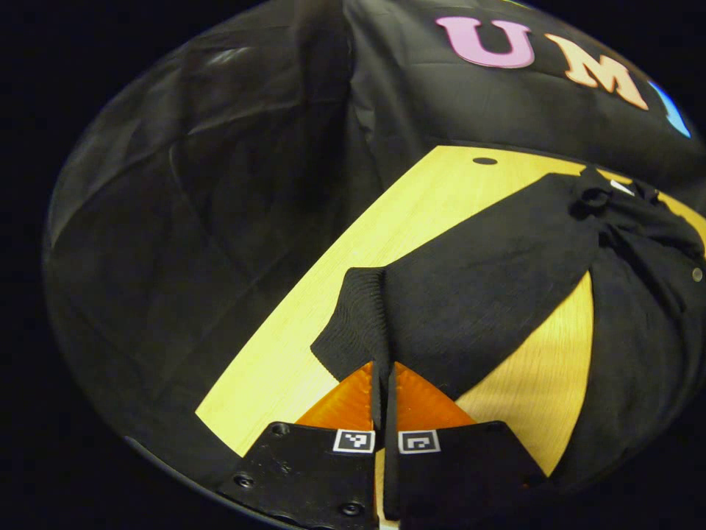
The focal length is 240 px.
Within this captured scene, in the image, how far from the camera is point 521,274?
0.496ft

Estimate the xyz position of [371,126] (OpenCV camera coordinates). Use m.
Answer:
(0.044, -0.538, 0.671)

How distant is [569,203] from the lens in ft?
0.634

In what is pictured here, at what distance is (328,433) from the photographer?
5.9cm

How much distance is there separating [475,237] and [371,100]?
73.0 centimetres

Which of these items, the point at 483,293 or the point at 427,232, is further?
the point at 427,232

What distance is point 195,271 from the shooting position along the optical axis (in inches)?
12.64

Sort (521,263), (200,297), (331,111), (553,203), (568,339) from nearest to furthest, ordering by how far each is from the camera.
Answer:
(568,339) < (521,263) < (553,203) < (200,297) < (331,111)

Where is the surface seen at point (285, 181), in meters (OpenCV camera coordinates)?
(-0.151, -0.203, 0.462)

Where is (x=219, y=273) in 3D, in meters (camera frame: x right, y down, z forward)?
(-0.236, 0.016, 0.361)

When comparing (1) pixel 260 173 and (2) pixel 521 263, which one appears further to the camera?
(1) pixel 260 173

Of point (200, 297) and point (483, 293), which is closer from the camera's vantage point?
point (483, 293)

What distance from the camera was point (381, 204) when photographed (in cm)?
30.1

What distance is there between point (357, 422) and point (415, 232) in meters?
0.206

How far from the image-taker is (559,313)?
11.6 cm

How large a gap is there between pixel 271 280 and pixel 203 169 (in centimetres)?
27.9

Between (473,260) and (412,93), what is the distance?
737mm

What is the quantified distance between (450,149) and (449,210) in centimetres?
34.0

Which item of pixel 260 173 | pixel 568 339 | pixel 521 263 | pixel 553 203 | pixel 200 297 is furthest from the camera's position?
pixel 260 173

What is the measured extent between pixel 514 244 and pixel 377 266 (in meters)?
0.131

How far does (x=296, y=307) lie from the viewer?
0.628ft

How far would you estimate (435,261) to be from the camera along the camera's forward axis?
0.612 feet

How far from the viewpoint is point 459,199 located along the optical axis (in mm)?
270
